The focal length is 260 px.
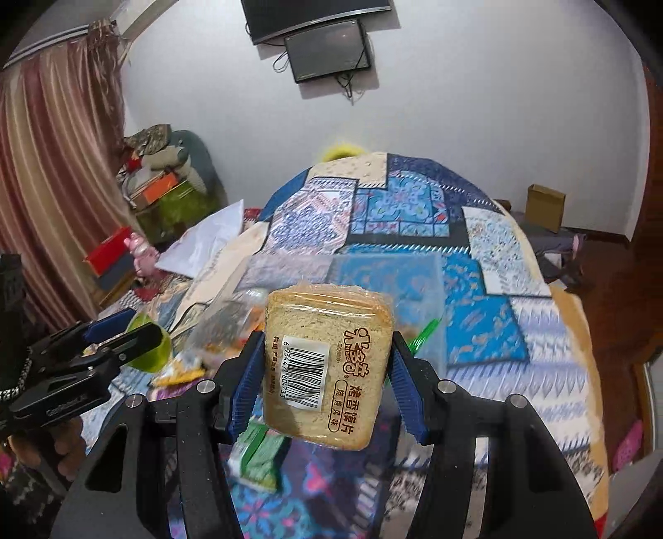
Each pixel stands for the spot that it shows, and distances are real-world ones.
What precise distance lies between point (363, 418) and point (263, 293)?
0.311 meters

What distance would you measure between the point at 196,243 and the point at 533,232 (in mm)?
1506

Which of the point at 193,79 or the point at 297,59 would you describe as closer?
the point at 297,59

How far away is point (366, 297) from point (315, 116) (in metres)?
1.384

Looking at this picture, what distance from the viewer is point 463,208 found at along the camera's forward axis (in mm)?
456

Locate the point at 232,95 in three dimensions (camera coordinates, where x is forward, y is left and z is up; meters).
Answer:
(1.182, 0.548, 1.071)

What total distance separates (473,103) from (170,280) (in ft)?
5.123

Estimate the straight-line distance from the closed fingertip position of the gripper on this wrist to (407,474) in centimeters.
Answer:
14.7

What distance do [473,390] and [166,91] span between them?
2146 millimetres

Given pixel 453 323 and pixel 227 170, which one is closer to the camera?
pixel 453 323

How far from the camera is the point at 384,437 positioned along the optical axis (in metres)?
0.192

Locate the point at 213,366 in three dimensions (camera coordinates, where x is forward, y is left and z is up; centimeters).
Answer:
(25.5, 12.4, -10.2)

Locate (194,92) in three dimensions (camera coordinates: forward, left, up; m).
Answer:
(1.194, 0.841, 1.192)

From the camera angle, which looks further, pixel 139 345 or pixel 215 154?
pixel 215 154

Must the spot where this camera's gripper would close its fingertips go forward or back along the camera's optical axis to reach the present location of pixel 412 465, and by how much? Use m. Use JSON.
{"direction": "forward", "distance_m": 0.032}

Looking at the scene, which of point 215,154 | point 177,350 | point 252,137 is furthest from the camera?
point 215,154

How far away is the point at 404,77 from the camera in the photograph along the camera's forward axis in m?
0.914

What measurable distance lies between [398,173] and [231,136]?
129.2cm

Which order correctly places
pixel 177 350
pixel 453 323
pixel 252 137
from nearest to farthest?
pixel 453 323 → pixel 177 350 → pixel 252 137

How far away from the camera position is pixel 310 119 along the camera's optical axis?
120.2 cm

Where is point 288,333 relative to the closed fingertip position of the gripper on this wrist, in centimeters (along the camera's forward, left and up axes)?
(-2.4, 1.6, 1.2)

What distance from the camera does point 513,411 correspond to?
0.177 feet

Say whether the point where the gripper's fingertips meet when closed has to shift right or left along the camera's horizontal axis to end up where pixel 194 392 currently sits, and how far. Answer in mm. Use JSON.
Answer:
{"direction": "left", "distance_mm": 42}

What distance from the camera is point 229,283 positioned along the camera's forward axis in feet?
1.474

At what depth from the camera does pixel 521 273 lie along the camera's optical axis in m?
0.316

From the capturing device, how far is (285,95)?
113.7 cm

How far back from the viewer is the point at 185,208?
1.415 m
